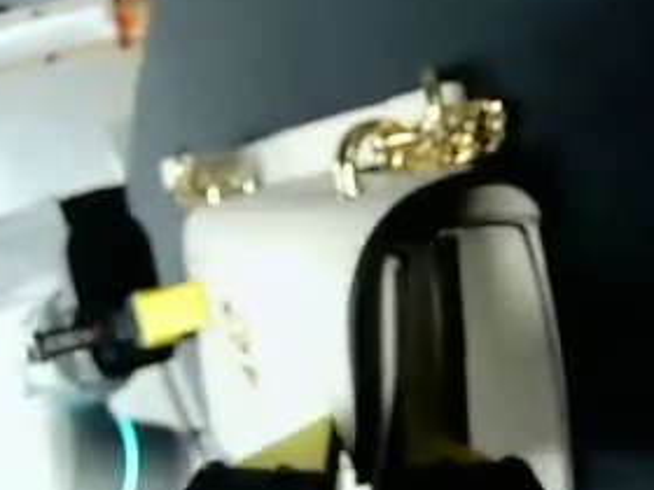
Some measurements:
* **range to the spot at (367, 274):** 0.104 m.
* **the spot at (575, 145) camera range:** 0.092 m.
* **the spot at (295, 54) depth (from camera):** 0.188 m.
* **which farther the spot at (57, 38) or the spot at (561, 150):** The spot at (57, 38).
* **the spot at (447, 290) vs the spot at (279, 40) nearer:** The spot at (447, 290).
